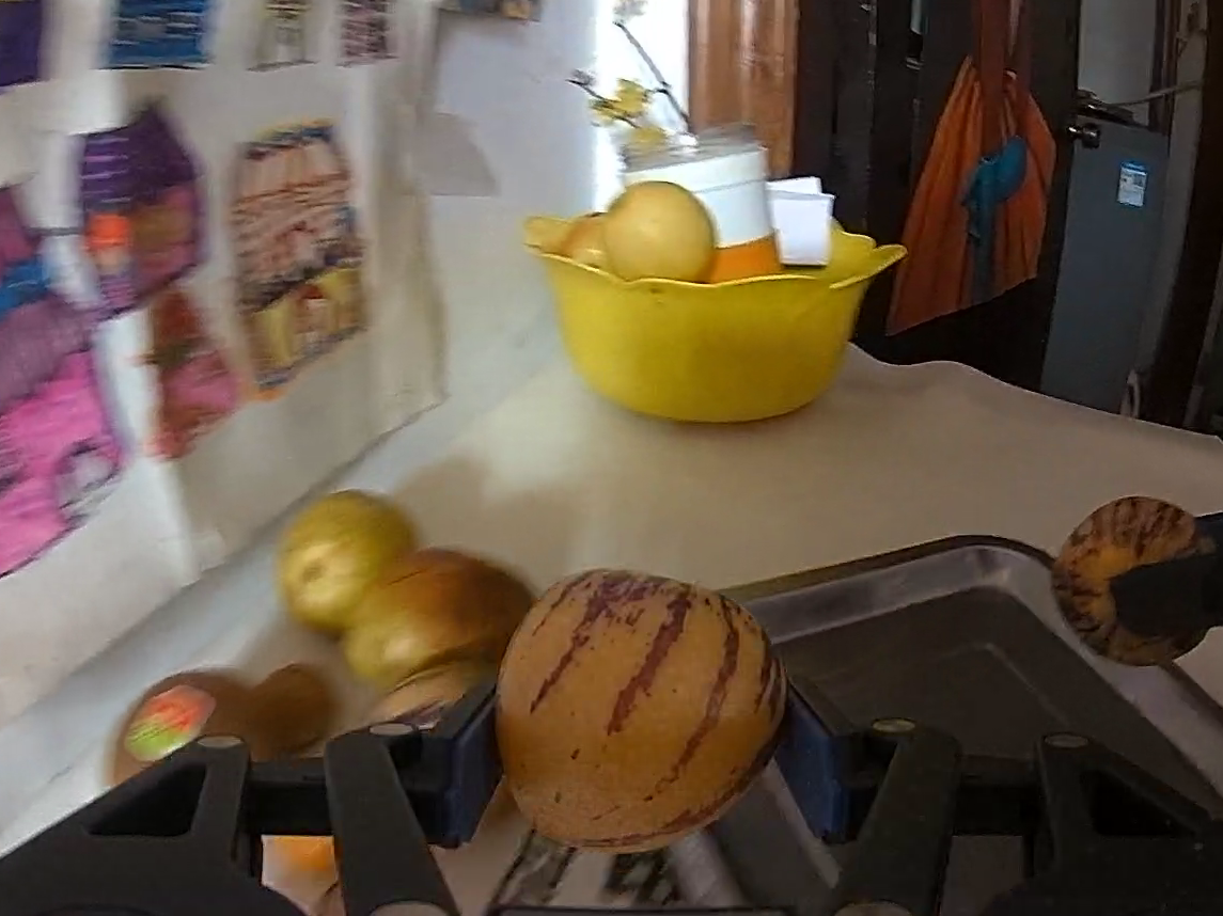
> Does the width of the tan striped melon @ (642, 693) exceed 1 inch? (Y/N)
Y
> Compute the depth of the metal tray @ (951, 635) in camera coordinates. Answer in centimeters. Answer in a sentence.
From where the picture was taken, the metal tray @ (951, 635) is about 29.0 centimeters away.
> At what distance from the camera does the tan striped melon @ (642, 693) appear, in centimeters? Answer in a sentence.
From the lens, the tan striped melon @ (642, 693) is about 12.1 centimeters away.
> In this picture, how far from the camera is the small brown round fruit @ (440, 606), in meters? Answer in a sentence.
The small brown round fruit @ (440, 606) has a depth from the camera of 0.236 meters.
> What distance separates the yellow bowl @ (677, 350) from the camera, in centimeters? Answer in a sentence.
The camera is separated from the yellow bowl @ (677, 350) by 39.5 centimeters.
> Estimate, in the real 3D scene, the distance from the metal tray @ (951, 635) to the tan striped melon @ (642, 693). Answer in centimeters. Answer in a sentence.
From the metal tray @ (951, 635) to the tan striped melon @ (642, 693) it is 20.9 centimeters.
